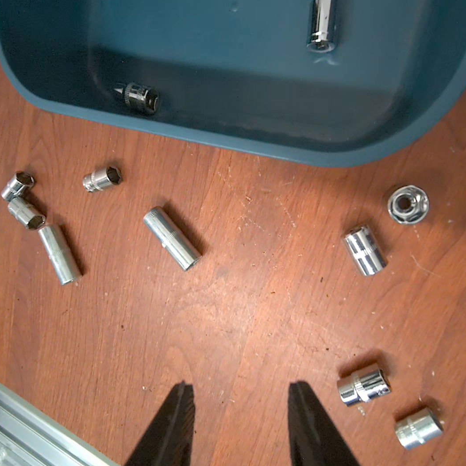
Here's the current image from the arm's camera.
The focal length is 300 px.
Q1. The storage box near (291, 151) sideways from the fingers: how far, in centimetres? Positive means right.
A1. 1.8

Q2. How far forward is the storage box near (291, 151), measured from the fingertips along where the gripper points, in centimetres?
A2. 6.3

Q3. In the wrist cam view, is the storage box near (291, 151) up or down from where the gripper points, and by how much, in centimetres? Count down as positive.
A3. -6.1

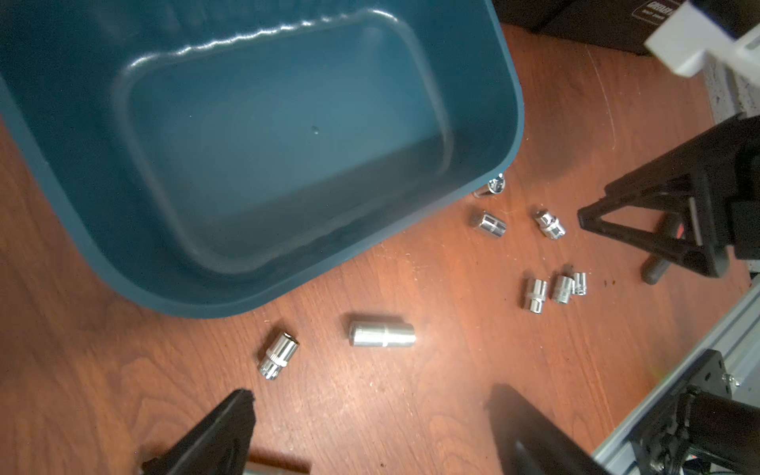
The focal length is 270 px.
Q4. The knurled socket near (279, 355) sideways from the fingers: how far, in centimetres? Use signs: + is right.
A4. -6.1

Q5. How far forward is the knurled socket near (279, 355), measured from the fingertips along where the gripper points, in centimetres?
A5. 5.8

